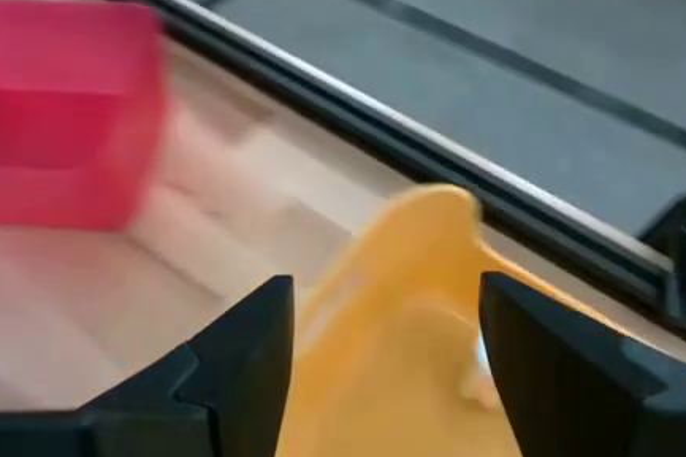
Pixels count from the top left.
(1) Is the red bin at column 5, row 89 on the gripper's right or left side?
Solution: left
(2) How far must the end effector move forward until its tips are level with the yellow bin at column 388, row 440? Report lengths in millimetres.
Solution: 90 mm
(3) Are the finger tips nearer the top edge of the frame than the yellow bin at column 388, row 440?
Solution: yes
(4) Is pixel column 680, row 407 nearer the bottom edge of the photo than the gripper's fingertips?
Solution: yes
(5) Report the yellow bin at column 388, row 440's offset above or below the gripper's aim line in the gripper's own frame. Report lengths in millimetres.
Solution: down 125 mm
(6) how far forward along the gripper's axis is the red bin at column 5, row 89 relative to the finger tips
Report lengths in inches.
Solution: 10.6 in
